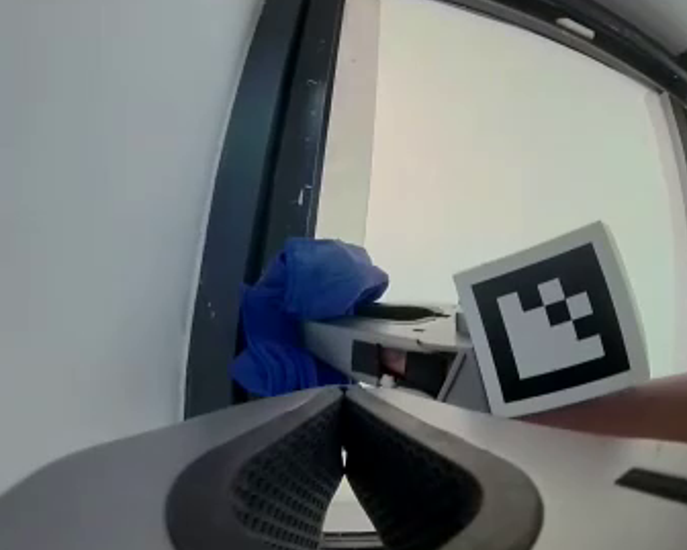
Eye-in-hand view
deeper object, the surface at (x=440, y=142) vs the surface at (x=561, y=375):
the surface at (x=440, y=142)
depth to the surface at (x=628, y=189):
44 centimetres
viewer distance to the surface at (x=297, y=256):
19 centimetres
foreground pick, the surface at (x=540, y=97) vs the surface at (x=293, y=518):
the surface at (x=293, y=518)
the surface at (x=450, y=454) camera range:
7 centimetres
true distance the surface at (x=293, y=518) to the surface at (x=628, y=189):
69 centimetres
